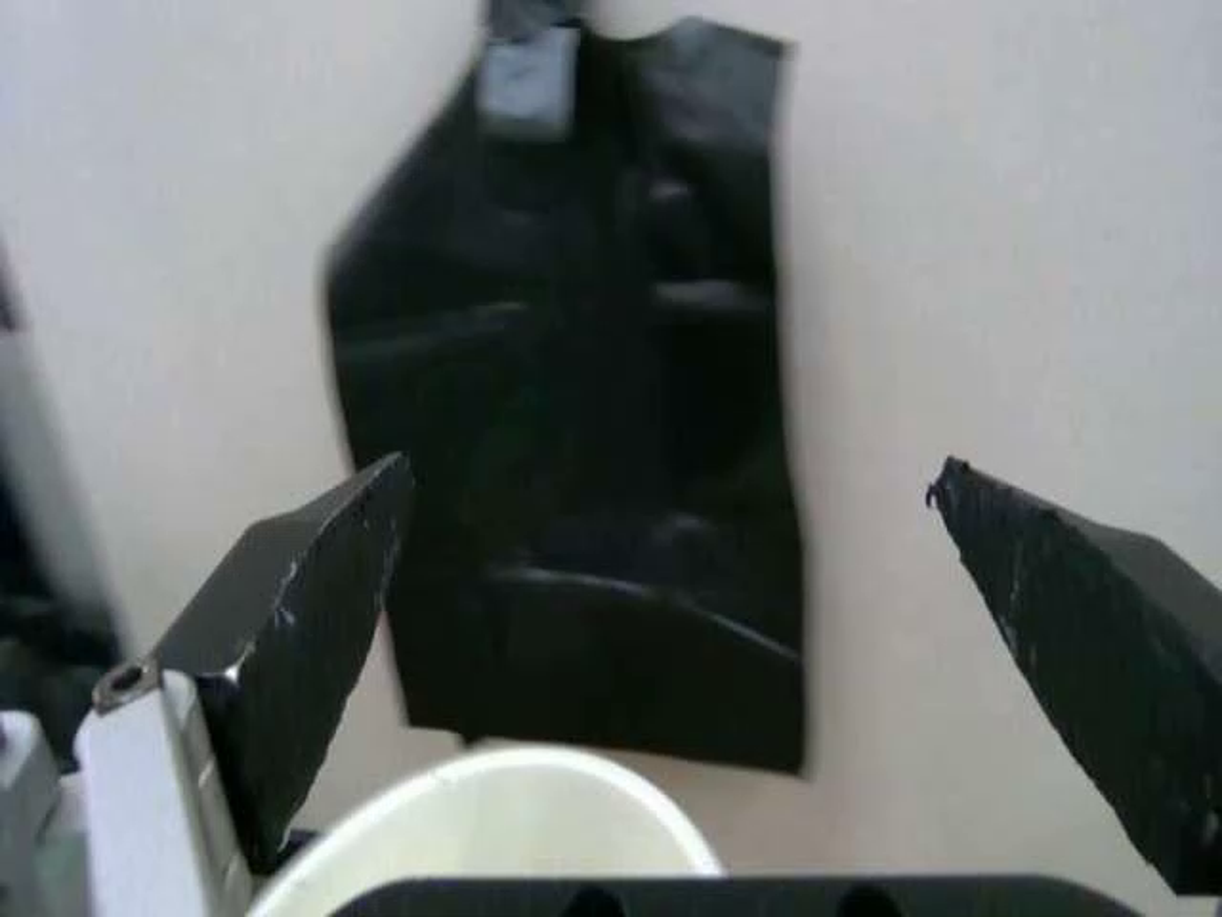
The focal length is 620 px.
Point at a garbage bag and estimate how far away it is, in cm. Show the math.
Pixel: (554, 314)
Endpoints: (342, 410), (779, 393)
Apparent size = √((779 − 342)² + (410 − 393)²) = 437 px
True size ≈ 28.7 cm
Distance = focal length × true size / apparent size = 620 × 28.7 / 437 = 40.7 cm
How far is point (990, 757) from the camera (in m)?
0.43
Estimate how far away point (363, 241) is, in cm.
40.2
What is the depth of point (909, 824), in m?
0.47
